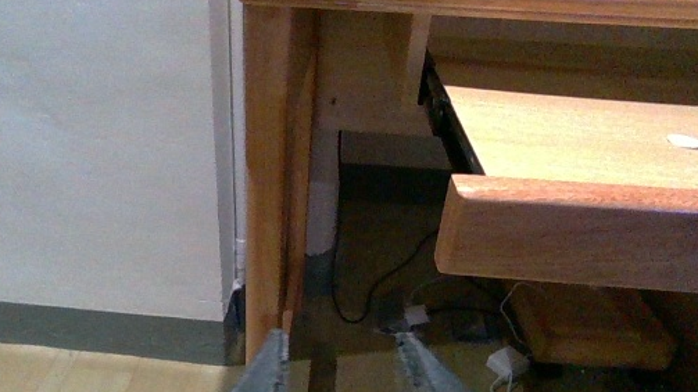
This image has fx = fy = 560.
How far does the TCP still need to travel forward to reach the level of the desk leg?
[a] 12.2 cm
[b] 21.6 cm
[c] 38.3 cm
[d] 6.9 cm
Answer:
c
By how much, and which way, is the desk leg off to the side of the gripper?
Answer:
Left by 1.6 cm
